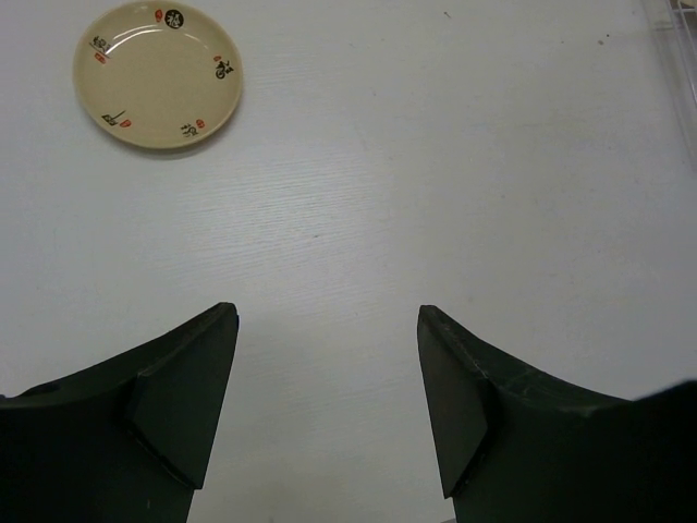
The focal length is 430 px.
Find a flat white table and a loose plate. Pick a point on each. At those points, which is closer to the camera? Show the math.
Flat white table: at (436, 163), depth ≈ 45.8 cm
Loose plate: at (158, 74), depth ≈ 41.0 cm
Comparison: 41.0 < 45.8
Closer to the camera: loose plate
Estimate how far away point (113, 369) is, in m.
0.087
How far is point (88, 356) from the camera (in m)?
0.368
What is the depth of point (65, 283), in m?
0.372
